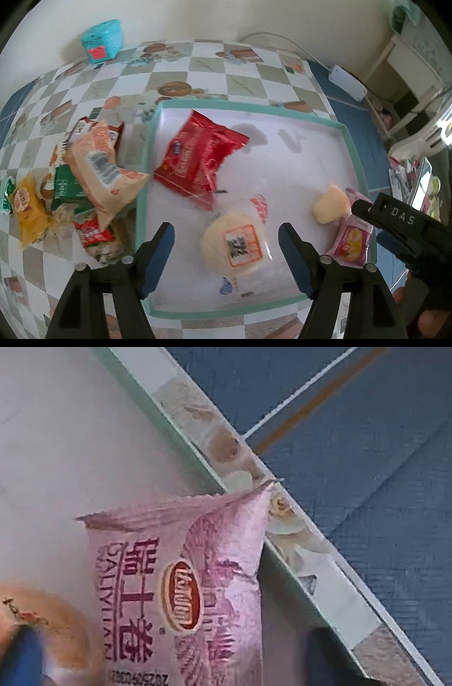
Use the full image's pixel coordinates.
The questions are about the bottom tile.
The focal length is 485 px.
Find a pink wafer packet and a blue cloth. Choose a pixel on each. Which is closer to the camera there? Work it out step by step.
Pink wafer packet: at (188, 659), depth ≈ 11.8 cm
Blue cloth: at (434, 424), depth ≈ 17.4 cm
Comparison: 11.8 < 17.4
Closer: pink wafer packet
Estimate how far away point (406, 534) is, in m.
0.164
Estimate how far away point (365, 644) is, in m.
0.156
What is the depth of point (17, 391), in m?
0.198
